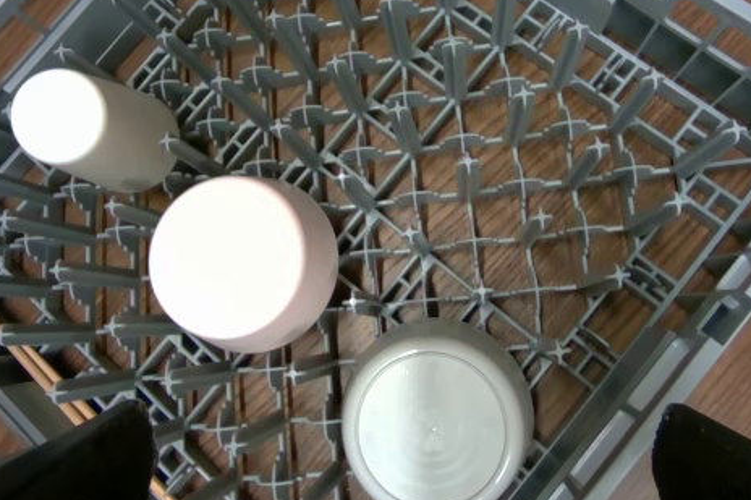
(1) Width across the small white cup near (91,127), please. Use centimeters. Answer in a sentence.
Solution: My estimate is 6.1 cm.
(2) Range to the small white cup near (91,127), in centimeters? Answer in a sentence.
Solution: It's 30.7 cm away.
